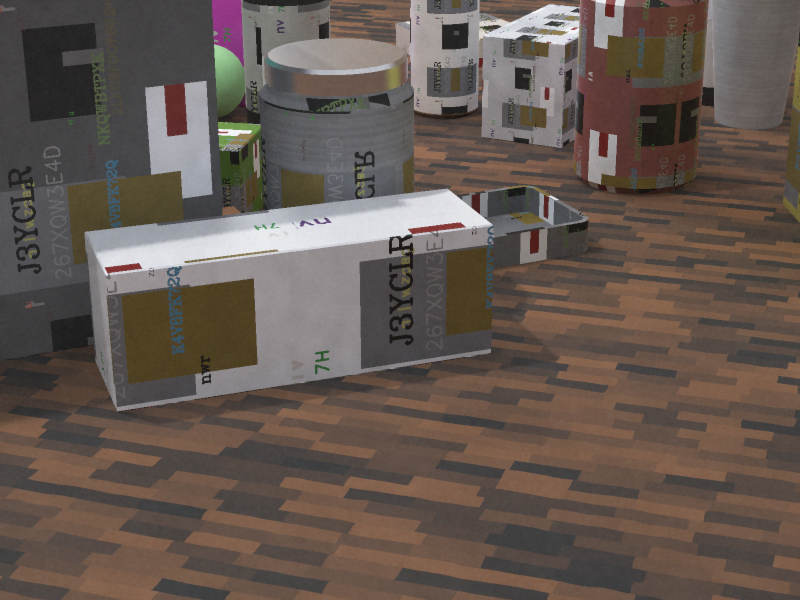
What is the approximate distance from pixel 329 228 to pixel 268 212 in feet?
0.131

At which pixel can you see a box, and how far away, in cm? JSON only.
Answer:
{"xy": [288, 296], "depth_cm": 73.3}

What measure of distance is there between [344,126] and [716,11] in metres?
0.465

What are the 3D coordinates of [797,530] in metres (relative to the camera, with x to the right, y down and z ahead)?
(0.161, 0.093, 0.623)

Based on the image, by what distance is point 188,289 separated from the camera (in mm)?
714

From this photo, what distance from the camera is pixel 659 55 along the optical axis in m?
0.976

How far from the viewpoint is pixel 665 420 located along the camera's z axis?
0.714 metres

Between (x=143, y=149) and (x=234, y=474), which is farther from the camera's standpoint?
(x=143, y=149)

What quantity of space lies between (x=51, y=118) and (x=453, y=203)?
204 millimetres

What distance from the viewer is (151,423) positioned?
714mm

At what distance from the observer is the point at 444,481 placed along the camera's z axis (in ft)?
2.172

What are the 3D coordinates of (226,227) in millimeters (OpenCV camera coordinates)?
(-85, -35, 754)

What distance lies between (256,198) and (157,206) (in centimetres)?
20.1

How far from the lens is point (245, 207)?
95.9cm

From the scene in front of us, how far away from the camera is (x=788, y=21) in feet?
3.689

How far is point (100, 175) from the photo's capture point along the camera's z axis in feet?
2.511

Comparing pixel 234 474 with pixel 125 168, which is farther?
pixel 125 168

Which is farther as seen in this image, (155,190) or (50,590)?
(155,190)
